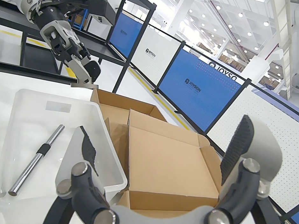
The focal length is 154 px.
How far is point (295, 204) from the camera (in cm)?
155.4
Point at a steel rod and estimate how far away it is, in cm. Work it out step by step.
Position in the image: (34, 162)
Edges: (11, 195), (61, 124)
Apparent size = sqrt((61 - 11)**2 + (195 - 124)**2) = 87 px
Real size ~ 19.5 cm
Depth = focal length * real size / apparent size = 154 * 19.5 / 87 = 34.5 cm
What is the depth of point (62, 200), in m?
0.072
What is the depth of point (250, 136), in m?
0.079
